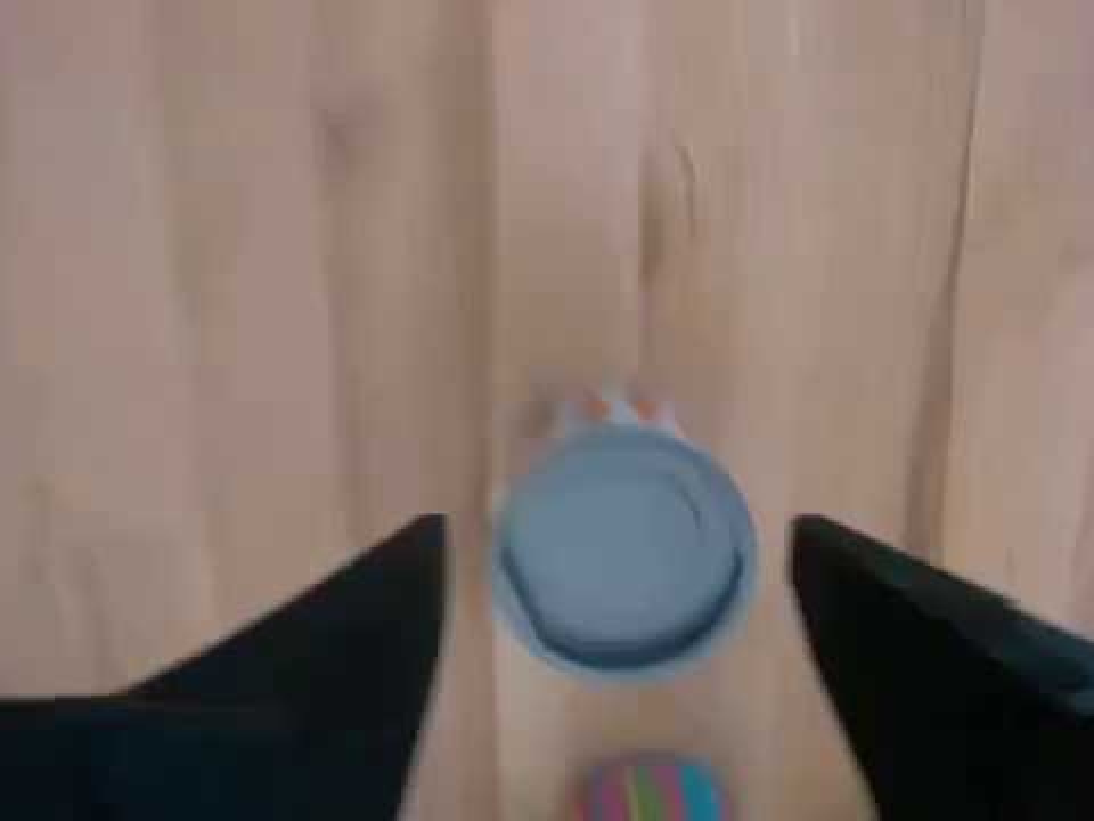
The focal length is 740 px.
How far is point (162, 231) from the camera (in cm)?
21.5
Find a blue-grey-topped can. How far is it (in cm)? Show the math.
Location: (627, 555)
Edges: (517, 481), (731, 629)
Size in the image = √((731 - 517)² + (629 - 481)²) = 260 px
True size ≈ 6.3 cm
Distance = focal length × true size / size in the image = 740 × 6.3 / 260 = 17.9 cm
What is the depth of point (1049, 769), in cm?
6.1
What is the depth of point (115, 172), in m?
0.21
